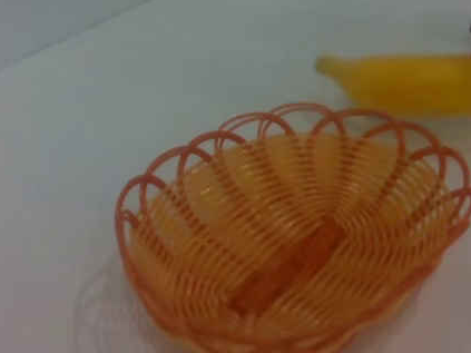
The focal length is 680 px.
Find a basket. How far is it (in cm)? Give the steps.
Location: (283, 238)
Opposite edges: (116, 228), (465, 228)
Size in the image = 465 − 116 = 349 px
Actual size ≈ 16.7 cm
Distance from the camera = focal length × actual size ÷ size in the image = 680 × 16.7 ÷ 349 = 32.5 cm
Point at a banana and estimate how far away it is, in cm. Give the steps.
Location: (469, 85)
Opposite edges: (414, 56), (415, 115)
Size in the image = √((415 − 414)² + (115 − 56)²) = 59 px
Actual size ≈ 3.5 cm
Distance from the camera = focal length × actual size ÷ size in the image = 680 × 3.5 ÷ 59 = 40.3 cm
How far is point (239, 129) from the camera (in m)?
0.44
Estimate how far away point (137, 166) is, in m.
0.41
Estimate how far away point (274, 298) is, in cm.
30.6
